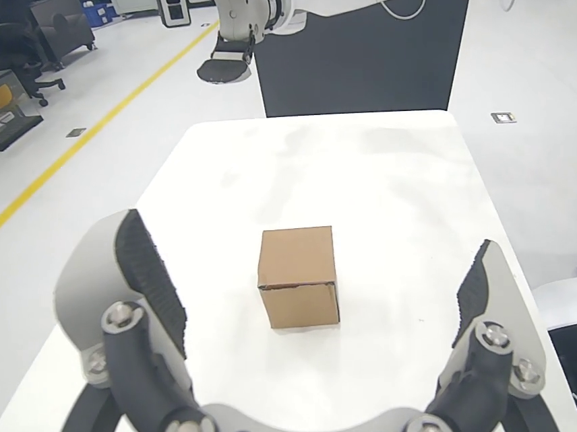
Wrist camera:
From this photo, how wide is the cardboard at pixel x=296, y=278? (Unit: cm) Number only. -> 7.8
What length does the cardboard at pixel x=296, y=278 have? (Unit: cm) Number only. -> 11.1
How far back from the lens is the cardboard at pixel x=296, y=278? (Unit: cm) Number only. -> 32.4
